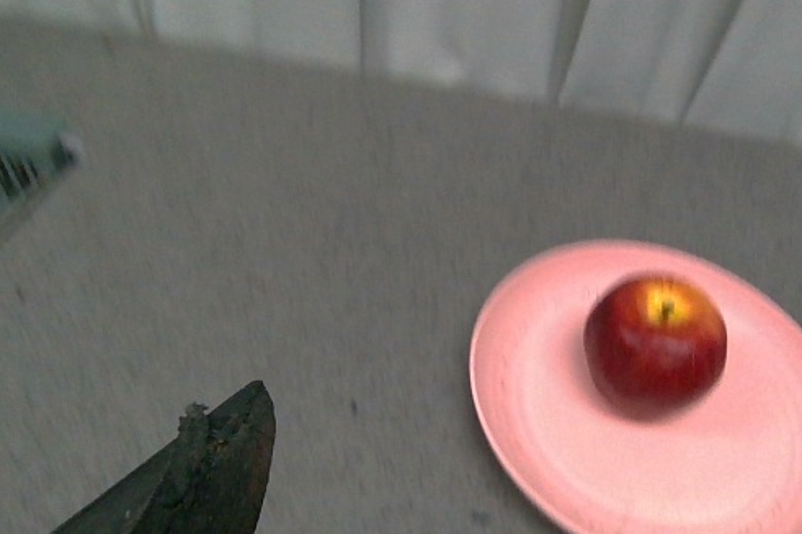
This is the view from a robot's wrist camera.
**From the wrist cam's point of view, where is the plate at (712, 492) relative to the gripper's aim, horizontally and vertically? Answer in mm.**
121 mm right and 213 mm down

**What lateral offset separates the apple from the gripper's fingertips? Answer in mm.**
83 mm right

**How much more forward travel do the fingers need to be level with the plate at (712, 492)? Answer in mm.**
176 mm

